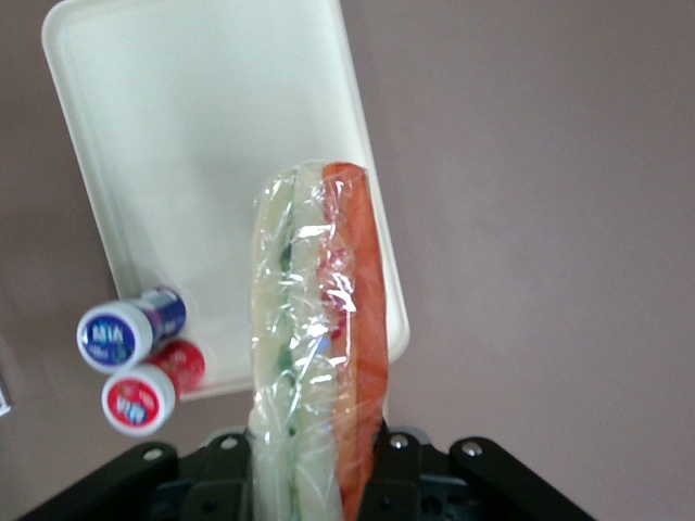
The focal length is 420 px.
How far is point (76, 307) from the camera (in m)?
0.416
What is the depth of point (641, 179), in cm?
35.9
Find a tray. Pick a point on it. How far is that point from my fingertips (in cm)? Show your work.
Where the fingertips would meet: at (326, 404), depth ≈ 15.5 cm
Tray: at (196, 142), depth ≈ 38.2 cm
Ahead = object depth − fingertip depth = 38.2 − 15.5 = 22.7 cm
Right of the fingertips ≈ -13.4 cm
Down from the fingertips ≈ -16.2 cm
Total distance = √(ahead² + right² + down²) = √(22.7² + (-13.4)² + (-16.2)²) = 30.9 cm
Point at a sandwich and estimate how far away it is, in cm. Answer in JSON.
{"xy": [315, 347], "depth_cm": 11.5}
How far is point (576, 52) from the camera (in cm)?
34.8
